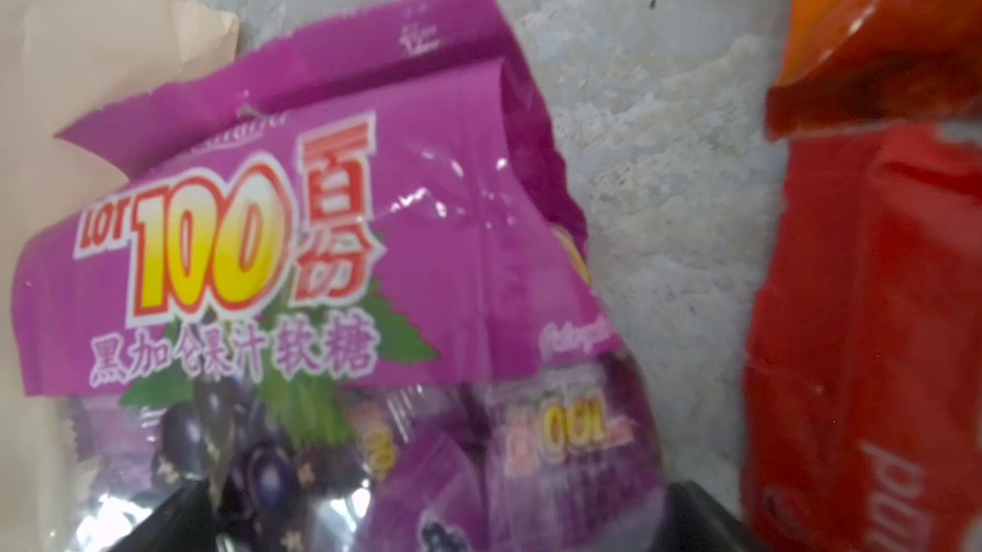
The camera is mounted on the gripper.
(1) What left-right and up-down translation of the end effector aligns it with the red pack located at column 973, row 402, leaving depth alone?
Solution: 6.4 cm to the right / 4.5 cm up
(2) Along the approach axis, how far is the purple grape pack located at column 311, row 255 ahead of the jaws?
Solution: 1.0 cm
(3) Gripper needs to face the purple grape pack located at column 311, row 255. What's the shift across and up/down?
Solution: 2.4 cm to the left / 4.9 cm up
